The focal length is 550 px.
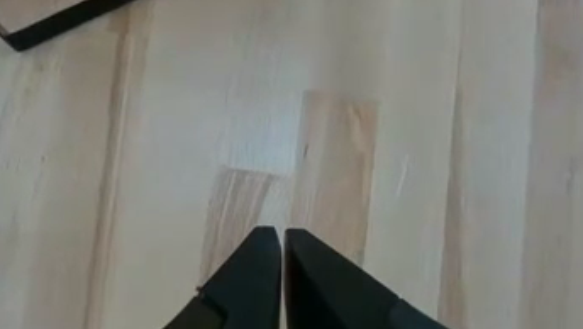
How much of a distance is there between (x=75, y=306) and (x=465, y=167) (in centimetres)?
23.1

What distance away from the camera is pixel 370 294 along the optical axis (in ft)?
0.250

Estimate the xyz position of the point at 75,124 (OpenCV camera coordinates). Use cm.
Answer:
(-11.8, -2.2, 28.7)

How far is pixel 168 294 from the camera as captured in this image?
28.9cm

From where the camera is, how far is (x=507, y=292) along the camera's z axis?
329 millimetres

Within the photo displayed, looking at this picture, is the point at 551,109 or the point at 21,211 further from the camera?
the point at 551,109

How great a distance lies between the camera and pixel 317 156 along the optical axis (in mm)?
314

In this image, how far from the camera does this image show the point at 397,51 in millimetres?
330

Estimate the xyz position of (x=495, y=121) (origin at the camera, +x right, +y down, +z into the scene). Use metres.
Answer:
(0.119, -0.026, 0.339)

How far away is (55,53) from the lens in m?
0.288

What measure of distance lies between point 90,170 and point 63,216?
0.092 feet

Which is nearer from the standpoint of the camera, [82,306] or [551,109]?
[82,306]

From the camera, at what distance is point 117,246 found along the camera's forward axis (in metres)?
0.286

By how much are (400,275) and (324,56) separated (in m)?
0.132

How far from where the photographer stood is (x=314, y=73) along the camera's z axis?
0.318 meters

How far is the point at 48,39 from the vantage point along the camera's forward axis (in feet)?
0.941

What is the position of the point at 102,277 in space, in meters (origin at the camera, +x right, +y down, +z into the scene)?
(-0.100, 0.060, 0.282)

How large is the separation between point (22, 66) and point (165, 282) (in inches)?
5.53

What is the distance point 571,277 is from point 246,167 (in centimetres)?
20.1

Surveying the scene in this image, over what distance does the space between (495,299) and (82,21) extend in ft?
0.922
